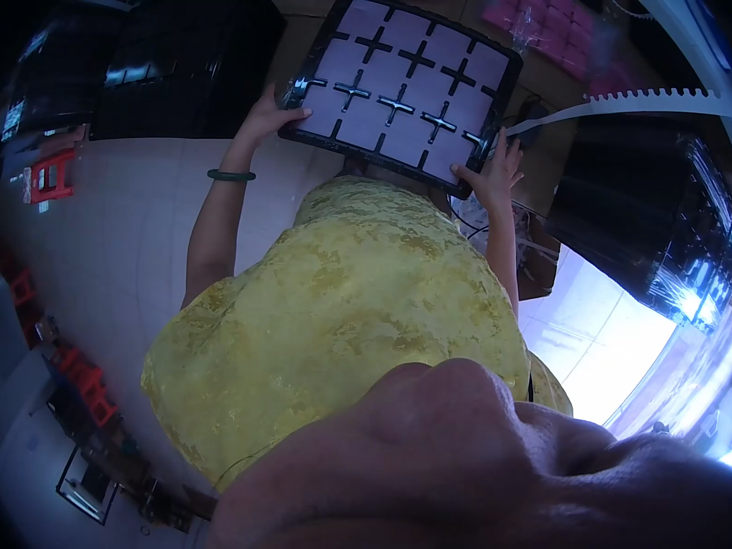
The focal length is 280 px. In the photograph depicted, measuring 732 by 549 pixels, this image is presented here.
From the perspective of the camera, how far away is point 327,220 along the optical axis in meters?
0.277

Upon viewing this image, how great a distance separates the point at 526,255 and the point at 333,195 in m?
1.065

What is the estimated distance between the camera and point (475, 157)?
1.504 feet

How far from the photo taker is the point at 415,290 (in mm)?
247

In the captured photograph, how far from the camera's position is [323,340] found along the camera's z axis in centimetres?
20.2

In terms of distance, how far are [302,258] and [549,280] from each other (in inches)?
43.31

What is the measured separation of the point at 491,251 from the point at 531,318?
137.5 cm

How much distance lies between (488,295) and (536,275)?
101.4cm

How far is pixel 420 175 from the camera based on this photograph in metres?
0.480

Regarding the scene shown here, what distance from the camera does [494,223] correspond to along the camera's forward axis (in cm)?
42.0

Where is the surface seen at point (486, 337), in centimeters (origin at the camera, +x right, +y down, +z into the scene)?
(10.7, 5.5, 23.2)

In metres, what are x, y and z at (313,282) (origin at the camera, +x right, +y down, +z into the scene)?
(-0.042, 0.006, 0.227)

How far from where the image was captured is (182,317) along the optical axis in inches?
8.35

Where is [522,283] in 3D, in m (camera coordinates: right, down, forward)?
(0.699, 0.032, 1.121)

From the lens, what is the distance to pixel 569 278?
1.417 metres

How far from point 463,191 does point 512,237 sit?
12.6 cm

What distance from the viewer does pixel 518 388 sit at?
0.672ft

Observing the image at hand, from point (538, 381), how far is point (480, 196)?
0.308 meters
